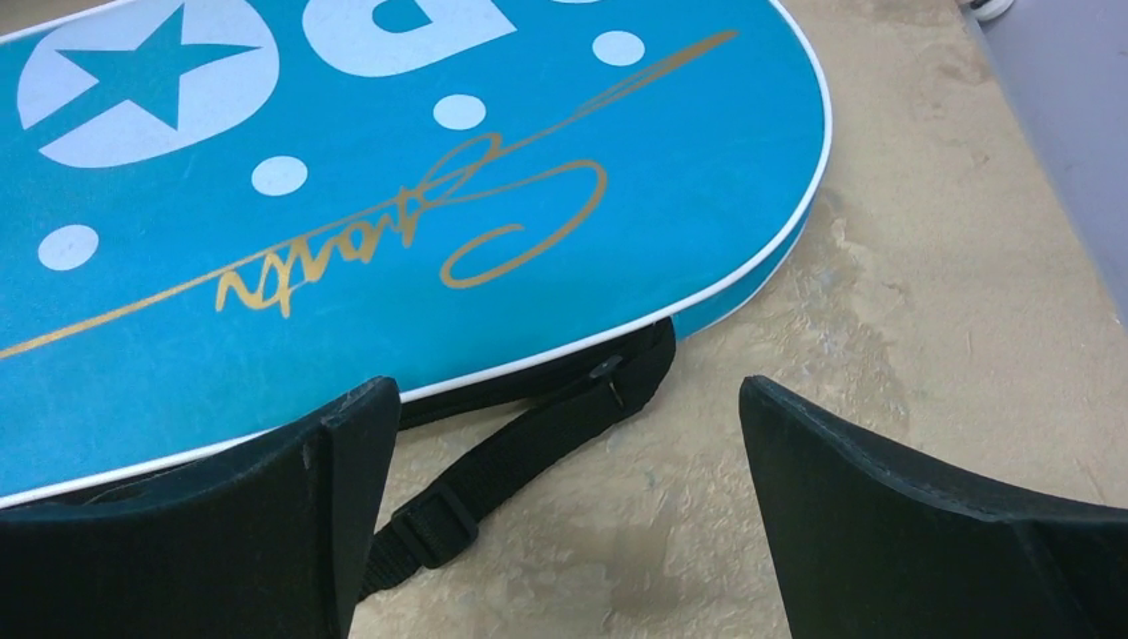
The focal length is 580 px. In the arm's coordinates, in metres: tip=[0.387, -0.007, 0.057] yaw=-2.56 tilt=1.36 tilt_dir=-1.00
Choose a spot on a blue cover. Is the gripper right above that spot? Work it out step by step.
Blue cover: pixel (338, 192)
Spot straight below the gripper: (563, 432)
Gap right in the picture ≈ -0.076 m
Gap up in the picture ≈ 0.072 m
Picture right, in the arm's axes = (cos(yaw), sin(yaw)) = (cos(-2.56), sin(-2.56)) = (-0.836, -0.549)
Picture up, in the arm's axes = (-sin(yaw), cos(yaw)) = (0.549, -0.836)
Move = gap right * picture right + gap up * picture up = -0.076 * (-0.836, -0.549) + 0.072 * (0.549, -0.836) = (0.103, -0.018) m
Goal = tip + move = (0.387, -0.007) + (0.103, -0.018) = (0.490, -0.025) m
Distance to move = sqrt(0.103^2 + (-0.018)^2) = 0.105 m
Lined up (within 0.02 m)? 0.105 >= 0.02, so no
